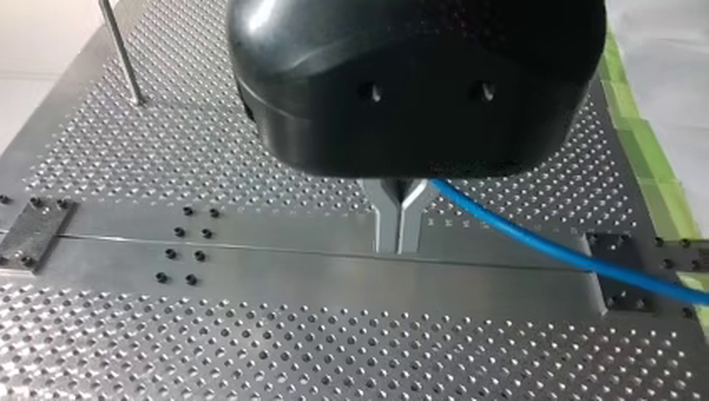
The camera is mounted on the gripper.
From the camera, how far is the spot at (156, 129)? Roughly 669 millimeters.
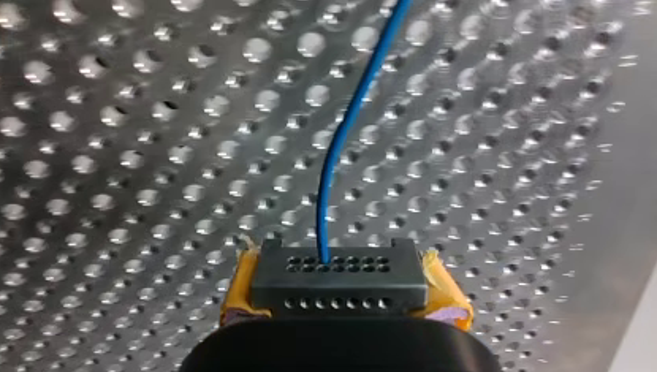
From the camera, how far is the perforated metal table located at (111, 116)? Roughly 189 millimeters.
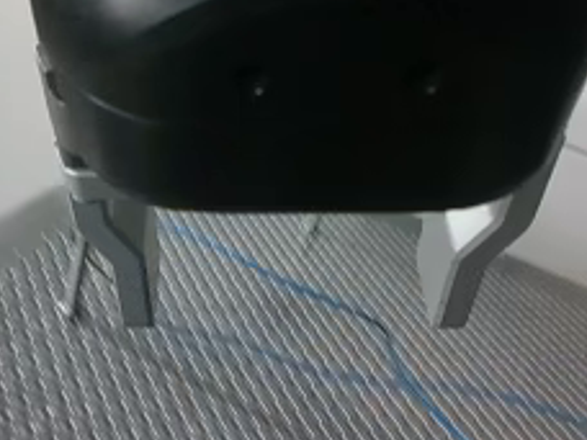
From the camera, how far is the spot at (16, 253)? Roughly 701 millimeters.
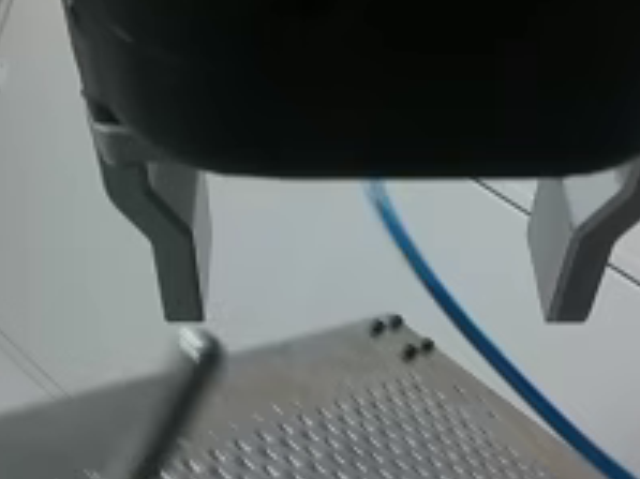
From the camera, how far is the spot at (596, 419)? Roughly 1115 millimeters.
